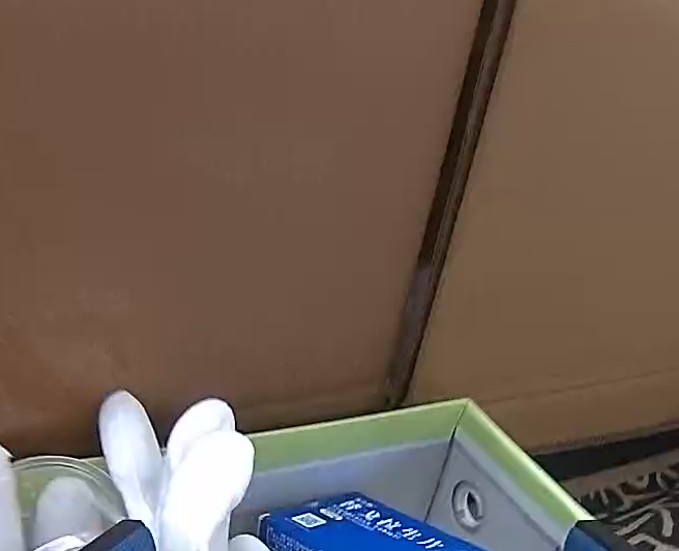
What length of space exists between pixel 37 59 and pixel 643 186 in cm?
27.2

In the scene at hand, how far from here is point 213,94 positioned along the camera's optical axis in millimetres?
218

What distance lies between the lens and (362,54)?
0.780 feet

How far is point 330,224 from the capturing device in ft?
0.85

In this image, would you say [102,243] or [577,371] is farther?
[577,371]

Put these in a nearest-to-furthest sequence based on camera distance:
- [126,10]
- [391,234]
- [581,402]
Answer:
1. [126,10]
2. [391,234]
3. [581,402]

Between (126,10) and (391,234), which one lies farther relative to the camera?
(391,234)

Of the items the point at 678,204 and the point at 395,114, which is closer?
the point at 395,114

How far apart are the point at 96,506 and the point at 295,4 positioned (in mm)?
160

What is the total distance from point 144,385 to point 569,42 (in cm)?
20.1

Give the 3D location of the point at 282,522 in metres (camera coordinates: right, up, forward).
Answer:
(-0.022, -0.093, 0.280)

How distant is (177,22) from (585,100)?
0.17m

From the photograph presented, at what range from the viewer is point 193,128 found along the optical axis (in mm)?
219

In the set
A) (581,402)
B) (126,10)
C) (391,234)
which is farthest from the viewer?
(581,402)

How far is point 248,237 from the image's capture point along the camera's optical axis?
0.803 ft

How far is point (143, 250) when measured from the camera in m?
0.23

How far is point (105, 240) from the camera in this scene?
21.8 cm

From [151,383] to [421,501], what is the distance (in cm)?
14.1

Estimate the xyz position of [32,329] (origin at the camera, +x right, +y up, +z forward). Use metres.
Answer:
(-0.091, -0.015, 0.216)

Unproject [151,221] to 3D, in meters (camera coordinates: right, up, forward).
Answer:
(-0.056, 0.016, 0.224)

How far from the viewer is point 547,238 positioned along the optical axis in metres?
0.32

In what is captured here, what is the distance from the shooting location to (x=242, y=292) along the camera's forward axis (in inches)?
9.94

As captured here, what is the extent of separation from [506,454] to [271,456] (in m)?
0.09
